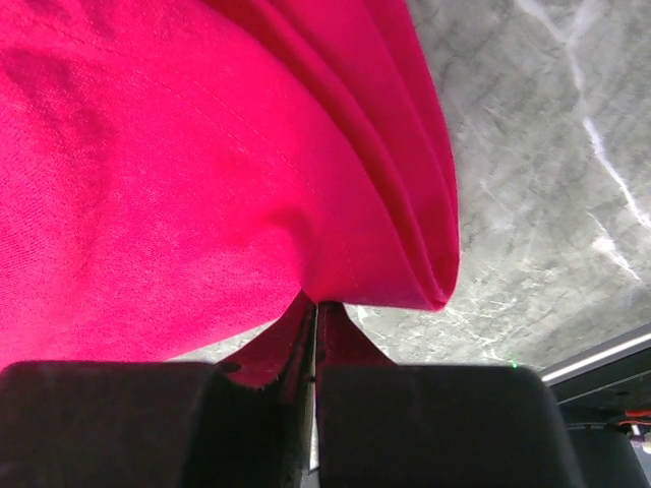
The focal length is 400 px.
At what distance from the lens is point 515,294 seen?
0.152m

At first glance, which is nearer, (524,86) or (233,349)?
(524,86)

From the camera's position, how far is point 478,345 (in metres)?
0.183

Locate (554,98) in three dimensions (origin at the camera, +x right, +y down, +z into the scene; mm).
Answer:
(52, -34, 93)

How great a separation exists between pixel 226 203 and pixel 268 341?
0.044m

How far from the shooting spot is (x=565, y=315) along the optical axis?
0.538 feet

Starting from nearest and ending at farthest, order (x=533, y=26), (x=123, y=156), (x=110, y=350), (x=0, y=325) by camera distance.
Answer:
(x=533, y=26) < (x=123, y=156) < (x=0, y=325) < (x=110, y=350)

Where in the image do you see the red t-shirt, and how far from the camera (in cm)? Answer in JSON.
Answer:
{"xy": [204, 174], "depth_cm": 10.7}

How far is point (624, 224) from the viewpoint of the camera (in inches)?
4.87

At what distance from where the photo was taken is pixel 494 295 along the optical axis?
0.503 ft

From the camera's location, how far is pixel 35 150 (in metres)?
0.098

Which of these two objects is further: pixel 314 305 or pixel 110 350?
pixel 110 350

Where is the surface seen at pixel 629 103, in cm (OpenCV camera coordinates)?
(7.0, -3.3, 9.3)

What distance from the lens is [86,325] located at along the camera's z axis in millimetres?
151

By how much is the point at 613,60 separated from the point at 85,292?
0.544 ft

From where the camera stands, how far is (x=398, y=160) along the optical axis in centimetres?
10.2

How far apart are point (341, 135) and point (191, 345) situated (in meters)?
0.116

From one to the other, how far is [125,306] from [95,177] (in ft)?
0.193
